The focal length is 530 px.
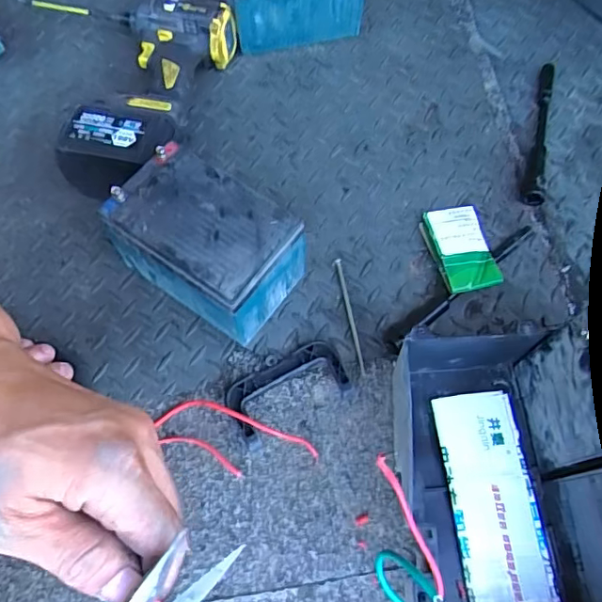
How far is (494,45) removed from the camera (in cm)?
63.6

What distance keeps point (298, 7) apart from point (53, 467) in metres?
0.560

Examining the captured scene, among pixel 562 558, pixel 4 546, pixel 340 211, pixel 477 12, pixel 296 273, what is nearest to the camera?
pixel 4 546

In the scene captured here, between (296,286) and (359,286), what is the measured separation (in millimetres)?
63

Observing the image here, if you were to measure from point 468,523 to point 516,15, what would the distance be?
0.582m

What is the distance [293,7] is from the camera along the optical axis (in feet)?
1.970

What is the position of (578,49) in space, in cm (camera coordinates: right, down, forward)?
(32.4, -29.4, 62.5)

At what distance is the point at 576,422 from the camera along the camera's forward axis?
38.4 centimetres

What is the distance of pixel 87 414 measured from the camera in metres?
0.240

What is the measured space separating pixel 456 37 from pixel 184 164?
0.386 metres

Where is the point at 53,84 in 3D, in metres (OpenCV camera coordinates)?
(-0.302, -0.264, 0.651)

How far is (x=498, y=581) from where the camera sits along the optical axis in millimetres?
413

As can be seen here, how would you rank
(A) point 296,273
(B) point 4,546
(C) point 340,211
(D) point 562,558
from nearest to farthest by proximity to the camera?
(B) point 4,546 < (D) point 562,558 < (A) point 296,273 < (C) point 340,211

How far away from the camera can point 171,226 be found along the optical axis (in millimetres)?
451

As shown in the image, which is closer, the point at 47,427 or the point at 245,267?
the point at 47,427

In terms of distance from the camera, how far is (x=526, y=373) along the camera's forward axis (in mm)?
459

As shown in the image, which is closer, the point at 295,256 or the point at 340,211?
the point at 295,256

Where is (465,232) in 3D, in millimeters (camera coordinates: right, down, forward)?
(165, -68, 536)

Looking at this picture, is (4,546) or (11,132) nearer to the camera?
(4,546)

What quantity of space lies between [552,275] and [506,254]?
0.048m

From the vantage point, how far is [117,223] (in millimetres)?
459

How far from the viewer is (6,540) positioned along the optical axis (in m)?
0.216

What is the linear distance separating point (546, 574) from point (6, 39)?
0.812 m
